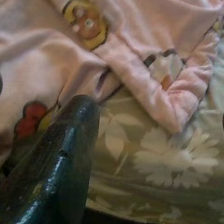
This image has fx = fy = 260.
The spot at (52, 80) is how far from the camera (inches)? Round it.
Looks like 12 inches.
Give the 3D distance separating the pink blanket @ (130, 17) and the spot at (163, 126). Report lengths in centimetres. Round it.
Close to 17 centimetres.
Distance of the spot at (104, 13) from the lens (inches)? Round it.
14 inches from the camera.
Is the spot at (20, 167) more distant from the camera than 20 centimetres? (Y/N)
N
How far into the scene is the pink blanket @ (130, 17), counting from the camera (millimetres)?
I'd estimate 368 millimetres.
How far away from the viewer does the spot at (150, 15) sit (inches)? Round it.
I'd say 15 inches.
